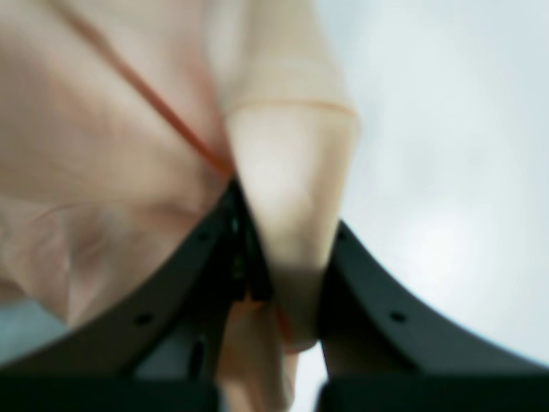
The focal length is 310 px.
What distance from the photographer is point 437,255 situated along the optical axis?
199 millimetres

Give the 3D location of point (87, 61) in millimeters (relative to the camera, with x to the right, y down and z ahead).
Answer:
(-74, -57, 123)

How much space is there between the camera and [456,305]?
0.20m

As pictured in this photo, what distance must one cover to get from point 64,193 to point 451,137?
21.5 centimetres

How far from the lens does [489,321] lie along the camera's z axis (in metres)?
0.20

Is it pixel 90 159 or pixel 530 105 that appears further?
pixel 530 105

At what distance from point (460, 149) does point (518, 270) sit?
0.287ft

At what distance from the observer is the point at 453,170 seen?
0.658 ft

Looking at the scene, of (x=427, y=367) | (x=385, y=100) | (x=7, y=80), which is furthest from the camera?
(x=385, y=100)

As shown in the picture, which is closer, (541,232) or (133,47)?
(133,47)

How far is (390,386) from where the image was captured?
1.42 inches

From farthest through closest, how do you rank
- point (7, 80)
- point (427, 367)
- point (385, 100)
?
point (385, 100) > point (7, 80) > point (427, 367)

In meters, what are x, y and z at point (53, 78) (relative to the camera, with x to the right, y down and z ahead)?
(-0.088, -0.051, 0.123)

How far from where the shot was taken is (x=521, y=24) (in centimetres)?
20.2

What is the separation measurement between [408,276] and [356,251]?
0.447 ft

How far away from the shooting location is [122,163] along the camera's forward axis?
0.13 m

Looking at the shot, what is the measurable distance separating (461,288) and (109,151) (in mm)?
214

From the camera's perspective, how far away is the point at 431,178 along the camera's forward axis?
0.20 meters

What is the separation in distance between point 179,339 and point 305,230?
4.7 centimetres

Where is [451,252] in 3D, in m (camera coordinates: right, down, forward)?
(0.113, 0.029, 0.200)

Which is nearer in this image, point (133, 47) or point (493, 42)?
point (133, 47)

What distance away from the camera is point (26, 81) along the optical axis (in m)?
0.12

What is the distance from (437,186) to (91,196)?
194 mm
